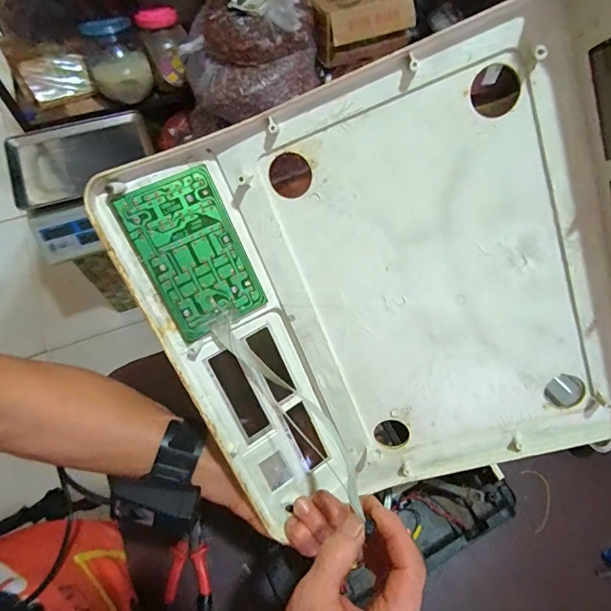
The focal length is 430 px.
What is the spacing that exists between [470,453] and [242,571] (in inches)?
14.08

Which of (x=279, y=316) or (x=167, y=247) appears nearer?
(x=167, y=247)

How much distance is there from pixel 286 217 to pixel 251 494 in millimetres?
234

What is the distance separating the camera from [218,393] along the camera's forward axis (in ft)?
1.16

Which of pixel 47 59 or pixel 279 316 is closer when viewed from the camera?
pixel 279 316

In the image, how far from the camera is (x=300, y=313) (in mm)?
360

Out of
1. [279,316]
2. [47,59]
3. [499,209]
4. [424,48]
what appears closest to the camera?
[424,48]

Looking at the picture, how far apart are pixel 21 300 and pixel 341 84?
1.63 meters

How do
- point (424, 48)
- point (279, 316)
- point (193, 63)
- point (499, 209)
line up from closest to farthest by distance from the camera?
point (424, 48) → point (499, 209) → point (279, 316) → point (193, 63)

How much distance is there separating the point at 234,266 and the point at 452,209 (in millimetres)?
169

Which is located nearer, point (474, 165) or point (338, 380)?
point (474, 165)

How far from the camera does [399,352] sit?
36.3 cm

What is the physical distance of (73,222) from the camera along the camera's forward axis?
1.08 m

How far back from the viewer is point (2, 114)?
1874 mm

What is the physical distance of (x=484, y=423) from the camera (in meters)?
0.37

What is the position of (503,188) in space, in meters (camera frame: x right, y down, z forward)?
(0.143, -0.084, 0.311)

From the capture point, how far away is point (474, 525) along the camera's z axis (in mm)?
540

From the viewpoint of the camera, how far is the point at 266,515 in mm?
375

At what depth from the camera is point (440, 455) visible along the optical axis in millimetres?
386

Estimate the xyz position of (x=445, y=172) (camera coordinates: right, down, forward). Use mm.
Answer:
(102, -95, 313)

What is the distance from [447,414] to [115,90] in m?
1.20

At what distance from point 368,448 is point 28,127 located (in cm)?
121.0

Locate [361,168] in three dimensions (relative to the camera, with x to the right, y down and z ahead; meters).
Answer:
(0.042, -0.100, 0.321)
